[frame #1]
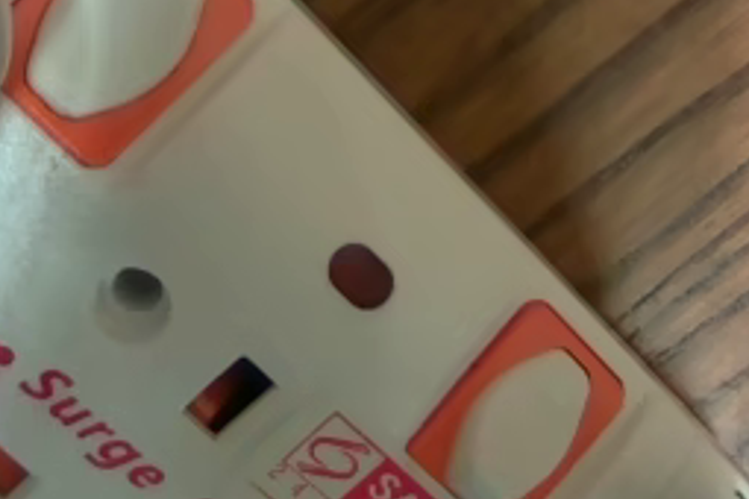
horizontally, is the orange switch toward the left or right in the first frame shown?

right

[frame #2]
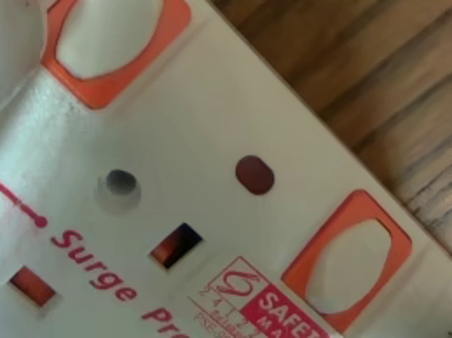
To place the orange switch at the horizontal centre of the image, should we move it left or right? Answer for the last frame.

left

